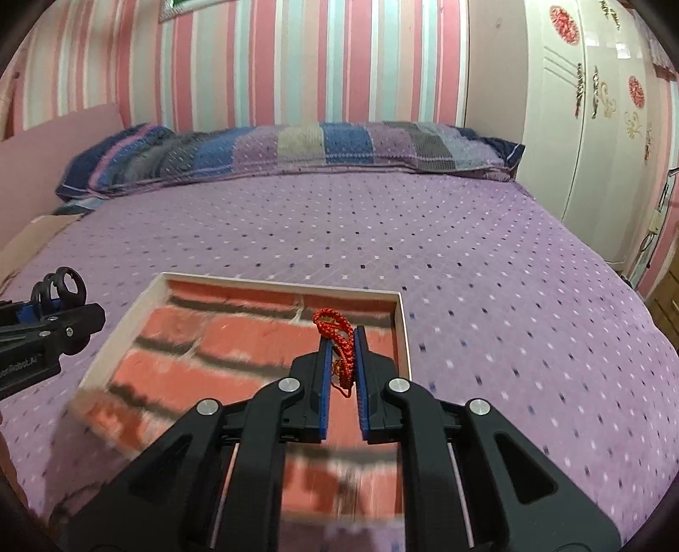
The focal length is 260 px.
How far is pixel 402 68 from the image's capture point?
1.121 m

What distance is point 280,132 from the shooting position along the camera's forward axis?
2.828 ft

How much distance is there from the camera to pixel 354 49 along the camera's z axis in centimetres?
106.1

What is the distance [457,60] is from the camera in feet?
3.448

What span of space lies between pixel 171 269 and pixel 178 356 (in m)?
0.193

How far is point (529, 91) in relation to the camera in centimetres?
66.0

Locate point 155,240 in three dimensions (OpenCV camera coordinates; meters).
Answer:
(-0.401, -0.066, 0.468)

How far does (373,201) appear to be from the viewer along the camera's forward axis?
63.0 cm

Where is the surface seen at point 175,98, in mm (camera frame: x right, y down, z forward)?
(-1034, -1084, 1143)

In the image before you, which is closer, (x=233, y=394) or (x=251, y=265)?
(x=233, y=394)

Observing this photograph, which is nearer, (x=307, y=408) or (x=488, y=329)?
(x=307, y=408)

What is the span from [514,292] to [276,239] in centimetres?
41.4

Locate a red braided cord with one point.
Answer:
[340, 342]

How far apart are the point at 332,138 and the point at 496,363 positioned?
0.848 metres

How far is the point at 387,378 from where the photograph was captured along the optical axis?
78 millimetres

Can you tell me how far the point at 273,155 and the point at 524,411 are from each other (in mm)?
931

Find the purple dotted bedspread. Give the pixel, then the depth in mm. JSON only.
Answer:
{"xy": [488, 276], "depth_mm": 375}

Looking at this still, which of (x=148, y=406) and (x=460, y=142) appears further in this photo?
(x=460, y=142)

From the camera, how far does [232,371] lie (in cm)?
24.2
